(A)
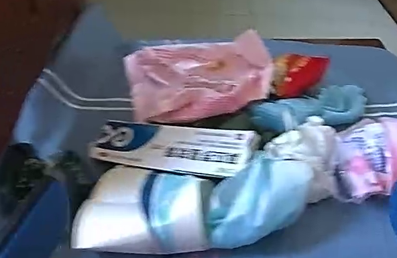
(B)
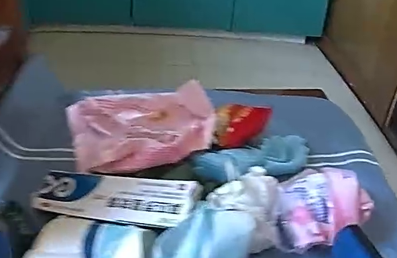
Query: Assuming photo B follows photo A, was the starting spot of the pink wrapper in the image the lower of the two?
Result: no
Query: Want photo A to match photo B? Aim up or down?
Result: up
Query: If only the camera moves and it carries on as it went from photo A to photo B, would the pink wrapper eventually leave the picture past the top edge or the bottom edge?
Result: the bottom edge
